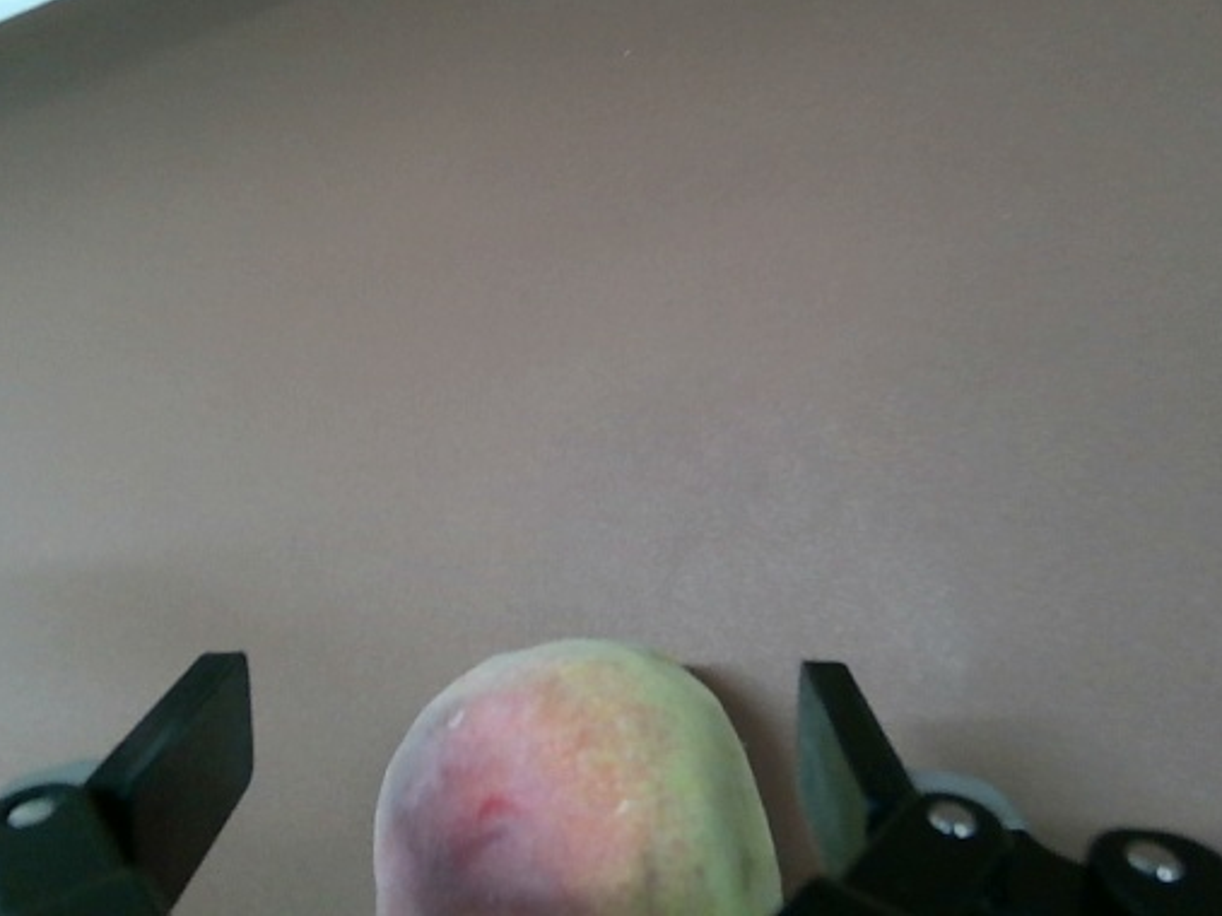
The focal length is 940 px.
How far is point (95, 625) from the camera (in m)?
0.294
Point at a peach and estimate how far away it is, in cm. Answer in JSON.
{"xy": [574, 782], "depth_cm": 15.4}
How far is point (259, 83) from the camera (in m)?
0.363
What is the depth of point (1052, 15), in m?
0.240
